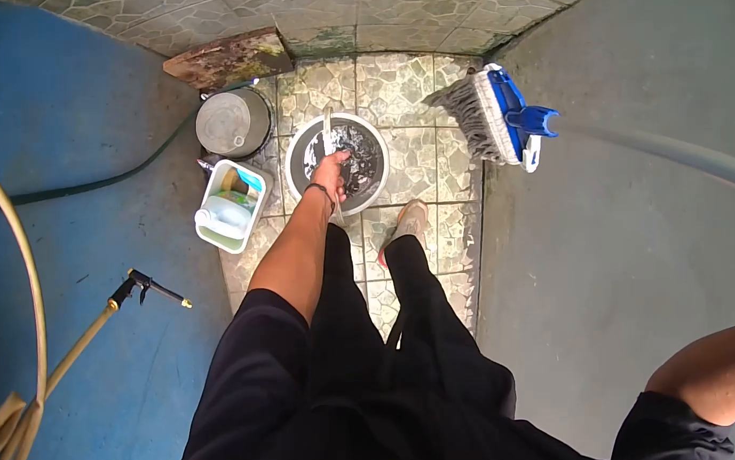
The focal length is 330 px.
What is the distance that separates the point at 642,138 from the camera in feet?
1.39

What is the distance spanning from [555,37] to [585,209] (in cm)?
46.5

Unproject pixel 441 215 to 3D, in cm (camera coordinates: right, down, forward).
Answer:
(29.7, -6.1, 131.2)

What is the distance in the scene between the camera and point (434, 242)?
1.34 metres

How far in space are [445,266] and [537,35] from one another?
0.98 m

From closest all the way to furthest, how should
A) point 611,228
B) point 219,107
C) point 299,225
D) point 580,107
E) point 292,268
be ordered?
point 292,268 < point 299,225 < point 611,228 < point 580,107 < point 219,107

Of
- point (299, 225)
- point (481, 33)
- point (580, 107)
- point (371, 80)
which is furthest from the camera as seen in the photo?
point (371, 80)

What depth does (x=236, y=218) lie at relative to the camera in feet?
3.33

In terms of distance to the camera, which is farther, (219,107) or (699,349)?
(219,107)

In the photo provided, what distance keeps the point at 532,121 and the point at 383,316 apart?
1.16 metres

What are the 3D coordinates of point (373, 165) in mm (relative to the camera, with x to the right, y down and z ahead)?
(14, -179, 903)

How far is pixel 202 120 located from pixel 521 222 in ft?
3.60

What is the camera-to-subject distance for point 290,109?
1.18m

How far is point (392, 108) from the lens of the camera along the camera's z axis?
3.924ft

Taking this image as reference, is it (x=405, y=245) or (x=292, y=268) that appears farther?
(x=405, y=245)

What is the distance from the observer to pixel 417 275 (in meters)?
0.99

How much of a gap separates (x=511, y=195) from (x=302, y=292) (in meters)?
0.86

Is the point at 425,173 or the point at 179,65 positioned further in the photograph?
the point at 425,173

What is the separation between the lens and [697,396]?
142mm

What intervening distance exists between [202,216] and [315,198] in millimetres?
632

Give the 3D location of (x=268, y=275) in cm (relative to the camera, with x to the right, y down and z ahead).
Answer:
(-11.8, 5.2, 37.6)

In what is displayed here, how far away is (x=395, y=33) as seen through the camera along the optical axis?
935 millimetres

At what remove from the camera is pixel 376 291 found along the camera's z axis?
1372mm
